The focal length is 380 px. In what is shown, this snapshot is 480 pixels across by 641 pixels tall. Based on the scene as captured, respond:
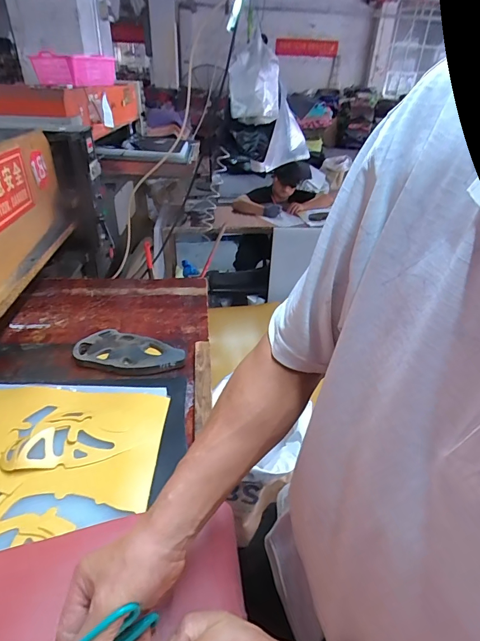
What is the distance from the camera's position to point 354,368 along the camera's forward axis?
301 mm

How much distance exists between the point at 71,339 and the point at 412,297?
814mm

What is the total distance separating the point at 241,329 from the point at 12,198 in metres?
1.23

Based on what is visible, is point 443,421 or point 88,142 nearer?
point 443,421

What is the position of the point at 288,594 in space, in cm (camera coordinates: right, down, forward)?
(6.7, 37.9, 51.9)

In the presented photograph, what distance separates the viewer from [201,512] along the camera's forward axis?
1.205ft

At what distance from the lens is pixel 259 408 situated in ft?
1.30

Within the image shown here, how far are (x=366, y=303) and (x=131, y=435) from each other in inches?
17.74

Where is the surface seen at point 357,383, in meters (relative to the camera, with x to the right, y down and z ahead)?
(0.094, 0.050, 0.299)

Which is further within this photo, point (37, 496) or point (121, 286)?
point (121, 286)

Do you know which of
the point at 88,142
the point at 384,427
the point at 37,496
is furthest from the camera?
the point at 88,142

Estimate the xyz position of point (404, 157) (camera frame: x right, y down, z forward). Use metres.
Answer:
(0.111, -0.110, 0.253)

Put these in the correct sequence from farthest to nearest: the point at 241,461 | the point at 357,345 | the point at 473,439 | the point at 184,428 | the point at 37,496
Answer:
the point at 184,428, the point at 37,496, the point at 241,461, the point at 357,345, the point at 473,439

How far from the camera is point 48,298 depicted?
3.358ft

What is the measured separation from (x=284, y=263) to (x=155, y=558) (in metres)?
1.85

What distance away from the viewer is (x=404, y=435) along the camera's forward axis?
0.831ft

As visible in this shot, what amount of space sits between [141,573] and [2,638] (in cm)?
16.8

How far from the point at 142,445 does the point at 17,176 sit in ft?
2.49

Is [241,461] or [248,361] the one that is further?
[248,361]

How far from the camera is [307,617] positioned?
47.8cm

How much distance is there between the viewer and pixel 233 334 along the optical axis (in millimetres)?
1900

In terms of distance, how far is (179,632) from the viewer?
38.0cm

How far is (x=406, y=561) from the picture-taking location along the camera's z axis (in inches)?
10.01
